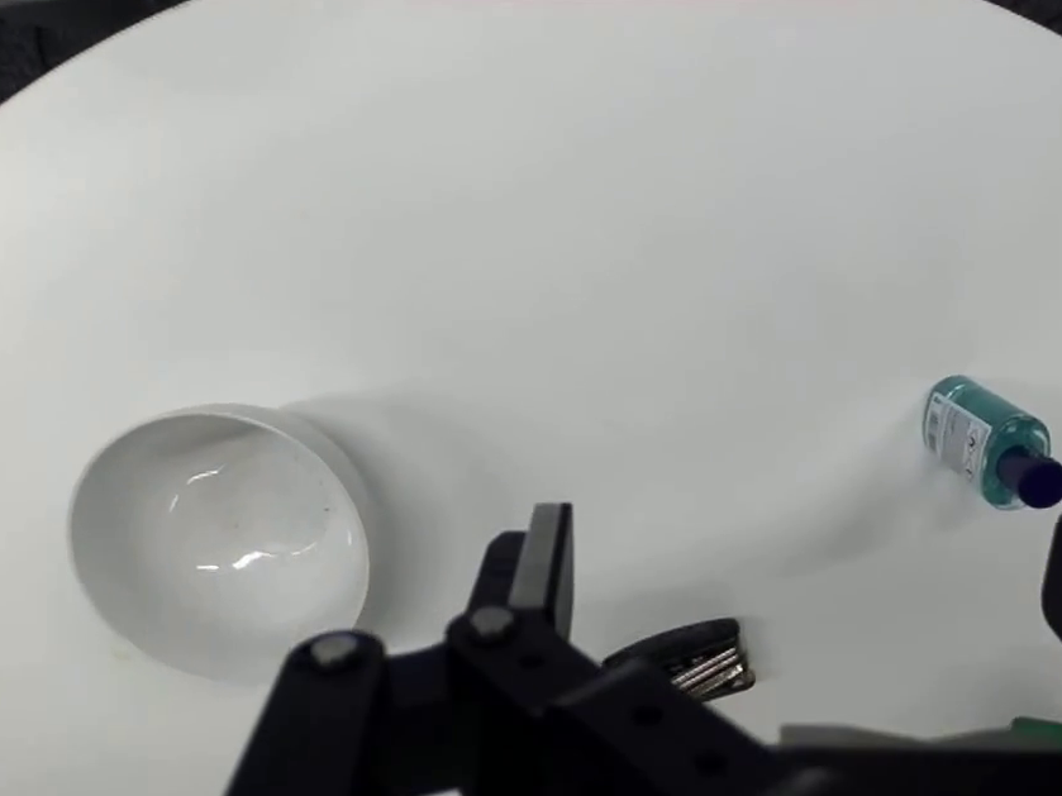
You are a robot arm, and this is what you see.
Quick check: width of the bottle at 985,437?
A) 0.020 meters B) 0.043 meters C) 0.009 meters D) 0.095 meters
B) 0.043 meters
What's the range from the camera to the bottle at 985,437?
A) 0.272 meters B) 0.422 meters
B) 0.422 meters
